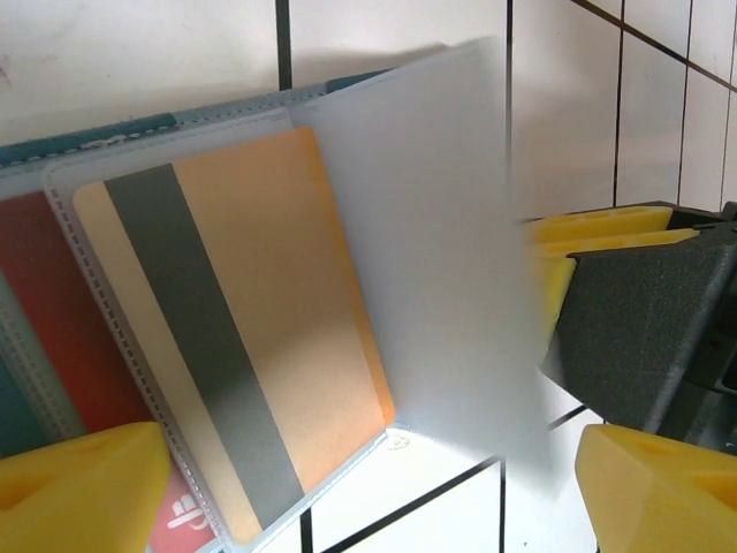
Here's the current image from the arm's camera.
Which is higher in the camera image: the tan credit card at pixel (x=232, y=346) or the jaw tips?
the tan credit card at pixel (x=232, y=346)

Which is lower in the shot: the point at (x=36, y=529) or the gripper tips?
the point at (x=36, y=529)

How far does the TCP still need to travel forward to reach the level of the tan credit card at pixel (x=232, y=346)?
approx. 1.7 cm

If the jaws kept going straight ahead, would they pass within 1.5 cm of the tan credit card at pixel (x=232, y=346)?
nope

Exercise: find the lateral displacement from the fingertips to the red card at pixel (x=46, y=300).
6.1 cm left

